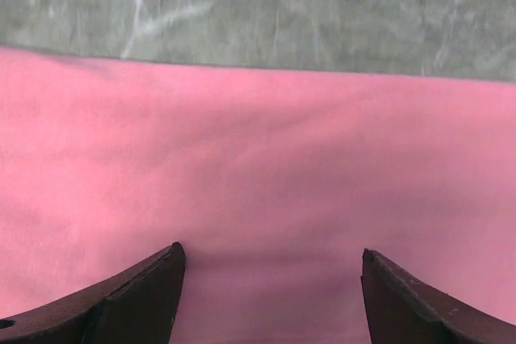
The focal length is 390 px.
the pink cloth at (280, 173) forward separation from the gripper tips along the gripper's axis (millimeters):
29
